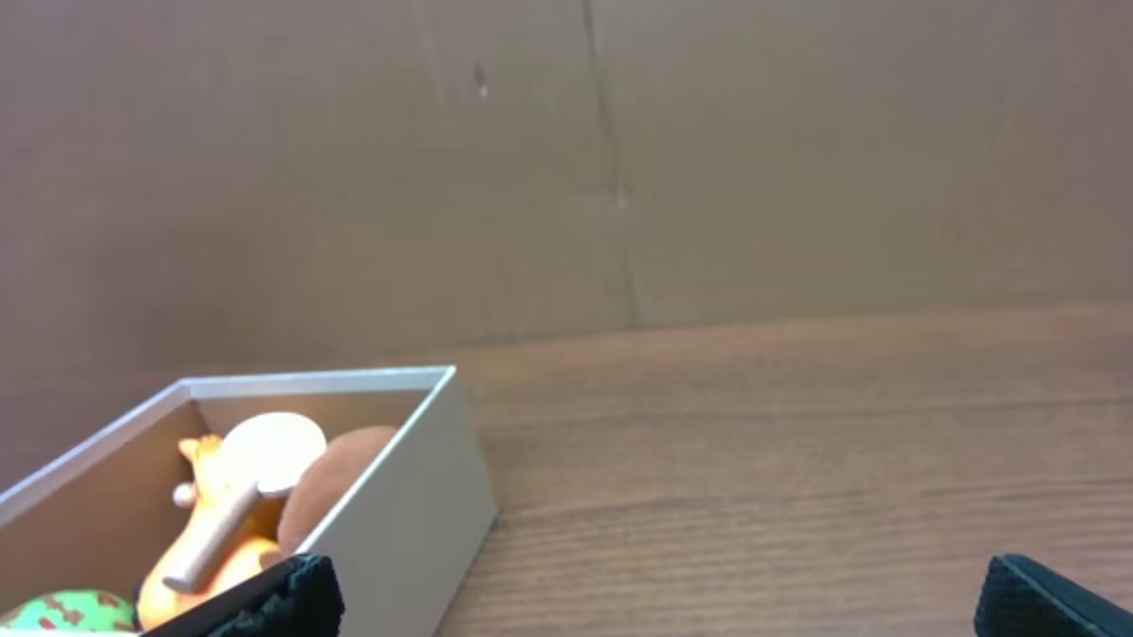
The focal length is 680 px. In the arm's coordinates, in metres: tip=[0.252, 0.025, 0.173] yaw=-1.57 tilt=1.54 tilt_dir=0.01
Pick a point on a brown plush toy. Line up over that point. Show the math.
Brown plush toy: at (353, 451)
Spot straight below the gripper: below the picture
Gap right in the picture ≈ -0.163 m
Gap up in the picture ≈ 0.204 m
Picture right, in the arm's axes = (cos(yaw), sin(yaw)) = (cos(-1.57), sin(-1.57)) = (0.001, -1.000)
Picture up, in the arm's axes = (-sin(yaw), cos(yaw)) = (1.000, 0.001)
Move = gap right × picture right + gap up × picture up = -0.163 × (0.001, -1.000) + 0.204 × (1.000, 0.001) = (0.204, 0.163) m
New position = tip + move = (0.252, 0.025) + (0.204, 0.163) = (0.456, 0.188) m
Length of the move = √(0.204² + 0.163²) = 0.261 m
Already lined up (within 0.02 m)? 0.261 ≥ 0.02, so no
